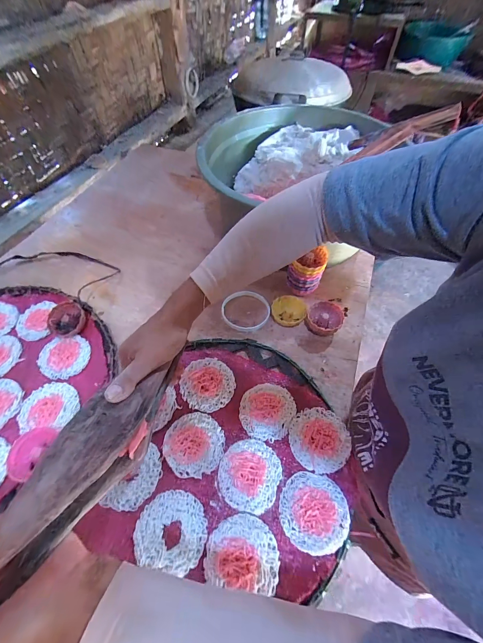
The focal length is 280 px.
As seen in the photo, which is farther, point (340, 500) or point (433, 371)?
point (340, 500)

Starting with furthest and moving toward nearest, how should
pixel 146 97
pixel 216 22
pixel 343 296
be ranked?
1. pixel 216 22
2. pixel 146 97
3. pixel 343 296

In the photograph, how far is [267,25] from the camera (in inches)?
60.18

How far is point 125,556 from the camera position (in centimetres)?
30.0

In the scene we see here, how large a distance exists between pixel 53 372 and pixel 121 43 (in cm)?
98.0

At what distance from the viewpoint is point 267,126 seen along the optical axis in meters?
0.64

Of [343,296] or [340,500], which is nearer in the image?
[340,500]

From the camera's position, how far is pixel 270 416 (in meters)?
0.39

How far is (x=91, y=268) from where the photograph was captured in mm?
559

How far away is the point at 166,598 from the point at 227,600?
0.163ft

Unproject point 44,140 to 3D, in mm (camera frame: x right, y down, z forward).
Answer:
(-507, -467, 710)

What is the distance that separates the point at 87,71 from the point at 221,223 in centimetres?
60.4

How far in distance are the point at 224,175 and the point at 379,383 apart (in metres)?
0.56

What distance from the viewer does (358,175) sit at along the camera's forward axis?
10.61 inches

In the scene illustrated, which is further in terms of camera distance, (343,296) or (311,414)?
(343,296)

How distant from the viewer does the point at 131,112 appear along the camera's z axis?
94.8 centimetres

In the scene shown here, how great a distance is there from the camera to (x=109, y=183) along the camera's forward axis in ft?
2.35

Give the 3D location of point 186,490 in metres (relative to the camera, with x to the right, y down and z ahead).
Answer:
(-0.068, 0.210, 0.341)

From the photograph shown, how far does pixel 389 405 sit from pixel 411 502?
0.10m

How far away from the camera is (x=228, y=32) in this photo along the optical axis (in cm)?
122.9

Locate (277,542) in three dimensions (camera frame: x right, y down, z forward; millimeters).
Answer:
(41, 251, 313)

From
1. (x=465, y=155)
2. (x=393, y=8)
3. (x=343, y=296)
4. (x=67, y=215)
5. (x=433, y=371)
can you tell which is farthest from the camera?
(x=393, y=8)

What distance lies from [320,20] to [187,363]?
2.00 m
